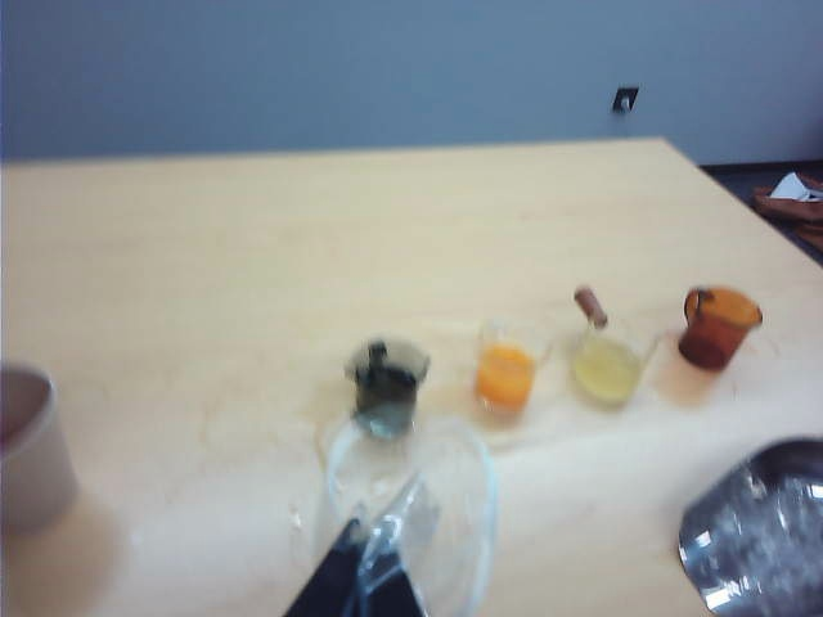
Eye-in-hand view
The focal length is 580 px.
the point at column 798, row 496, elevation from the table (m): 0.03
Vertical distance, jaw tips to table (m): 0.30
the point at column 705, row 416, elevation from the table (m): 0.00
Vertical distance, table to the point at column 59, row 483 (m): 0.03
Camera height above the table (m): 0.40
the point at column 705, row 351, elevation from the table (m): 0.02
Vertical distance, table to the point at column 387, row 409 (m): 0.03
